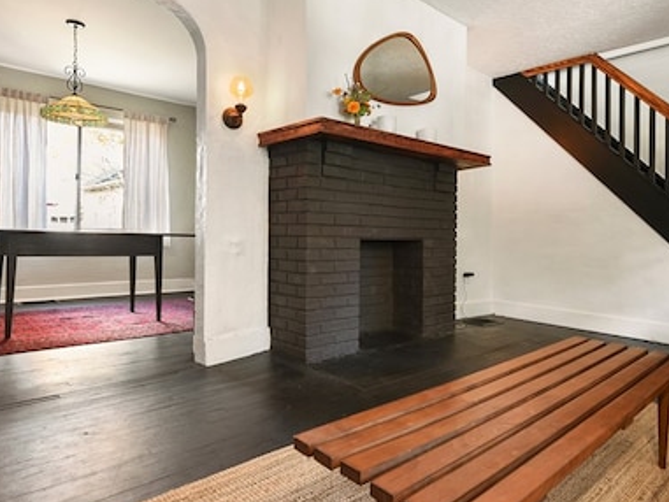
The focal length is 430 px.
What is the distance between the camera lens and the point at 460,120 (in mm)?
3784

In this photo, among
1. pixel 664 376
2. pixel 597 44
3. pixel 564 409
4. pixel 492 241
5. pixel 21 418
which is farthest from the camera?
pixel 492 241

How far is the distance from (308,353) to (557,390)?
5.82ft

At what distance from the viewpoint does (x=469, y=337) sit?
3.58m

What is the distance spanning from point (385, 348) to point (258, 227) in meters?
1.29

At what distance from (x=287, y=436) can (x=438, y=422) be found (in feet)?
2.98

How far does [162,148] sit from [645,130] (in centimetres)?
597

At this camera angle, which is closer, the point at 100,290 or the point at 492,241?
the point at 492,241

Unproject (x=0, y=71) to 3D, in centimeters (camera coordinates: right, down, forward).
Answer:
(-381, -210, 523)

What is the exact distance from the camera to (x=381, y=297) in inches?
148

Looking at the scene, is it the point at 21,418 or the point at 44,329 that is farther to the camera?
the point at 44,329

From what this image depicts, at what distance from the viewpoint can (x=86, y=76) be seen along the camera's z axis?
5528mm

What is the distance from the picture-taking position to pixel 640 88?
3439mm

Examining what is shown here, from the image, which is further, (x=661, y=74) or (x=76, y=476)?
(x=661, y=74)

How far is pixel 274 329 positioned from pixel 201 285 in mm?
616

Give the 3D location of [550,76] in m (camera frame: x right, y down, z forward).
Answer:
(2.42, -1.96, 4.54)

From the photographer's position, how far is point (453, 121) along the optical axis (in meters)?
3.72

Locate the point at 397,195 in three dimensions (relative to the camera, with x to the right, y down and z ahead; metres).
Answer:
(0.51, -0.44, 3.35)

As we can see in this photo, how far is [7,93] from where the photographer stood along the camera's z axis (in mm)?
5229

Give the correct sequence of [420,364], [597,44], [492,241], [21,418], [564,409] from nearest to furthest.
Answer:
[564,409] → [21,418] → [420,364] → [597,44] → [492,241]

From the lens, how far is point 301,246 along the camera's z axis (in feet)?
9.55

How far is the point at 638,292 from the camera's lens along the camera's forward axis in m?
3.61

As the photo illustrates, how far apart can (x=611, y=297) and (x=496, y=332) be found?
113 centimetres
